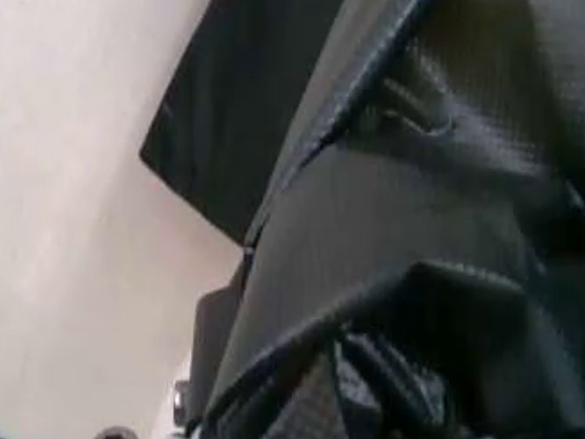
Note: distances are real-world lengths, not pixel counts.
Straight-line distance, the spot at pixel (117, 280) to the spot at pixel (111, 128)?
97 mm

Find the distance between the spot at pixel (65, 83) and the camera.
323 mm

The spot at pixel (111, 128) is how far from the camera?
342 mm

